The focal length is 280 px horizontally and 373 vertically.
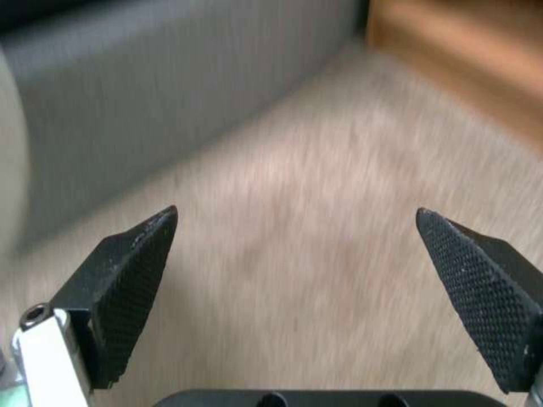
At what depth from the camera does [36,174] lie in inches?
13.72

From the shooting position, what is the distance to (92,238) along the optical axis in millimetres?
404

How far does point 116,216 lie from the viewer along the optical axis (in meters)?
0.422

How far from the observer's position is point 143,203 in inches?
17.17
